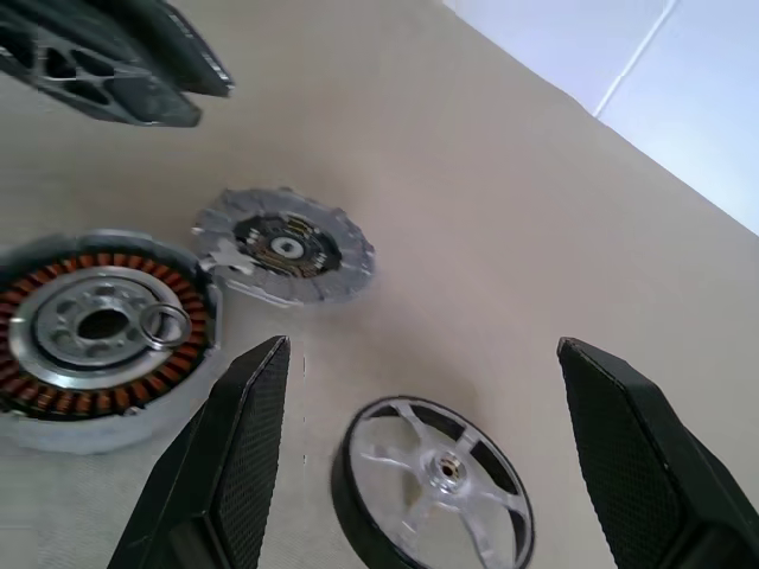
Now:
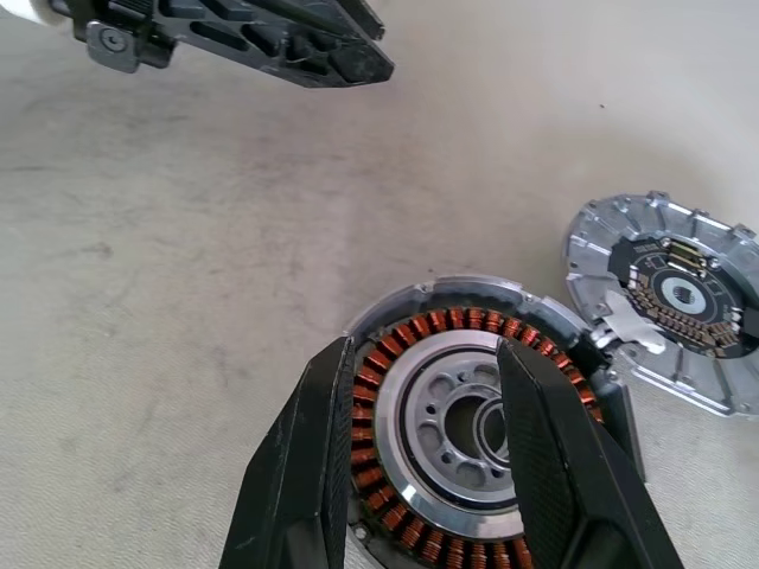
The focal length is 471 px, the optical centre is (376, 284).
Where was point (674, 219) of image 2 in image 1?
[294, 205]
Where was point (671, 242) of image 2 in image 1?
[290, 218]
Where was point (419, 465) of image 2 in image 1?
[43, 346]
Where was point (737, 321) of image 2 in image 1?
[321, 262]
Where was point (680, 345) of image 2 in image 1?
[270, 271]
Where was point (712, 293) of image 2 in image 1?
[309, 247]
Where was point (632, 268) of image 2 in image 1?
[254, 231]
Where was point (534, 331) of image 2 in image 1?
[166, 268]
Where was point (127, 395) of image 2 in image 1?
out of view
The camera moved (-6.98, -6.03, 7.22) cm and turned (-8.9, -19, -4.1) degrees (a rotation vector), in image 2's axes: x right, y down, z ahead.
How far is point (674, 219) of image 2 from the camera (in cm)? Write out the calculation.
Same point in image 1: (294, 205)
Lens distortion: small
Without the rotation = (294, 205) rotated by (8.9, 19, 4.1) degrees = (461, 126)
Shift in x = 461 − 674 = -213 px
Pixels from centre = 461 − 376 = 85 px
Depth = (focal length × move right − pixels from centre × move ahead) / shift = (471 × (-6.98) − 85 × 7.22) / (-213) = (-3287.58 − 613.7) / (-213) = -3901.28 / (-213) = 18.3 cm
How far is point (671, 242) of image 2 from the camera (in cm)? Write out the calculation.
Same point in image 1: (290, 218)
Lens distortion: small
Without the rotation = (290, 218) rotated by (8.9, 19, 4.1) degrees = (455, 140)
Shift in x = 455 − 671 = -216 px
Pixels from centre = 455 − 376 = 79 px
Depth = (focal length × move right − pixels from centre × move ahead) / shift = (471 × (-6.98) − 79 × 7.22) / (-216) = (-3287.58 − 570.38) / (-216) = -3857.96 / (-216) = 17.9 cm
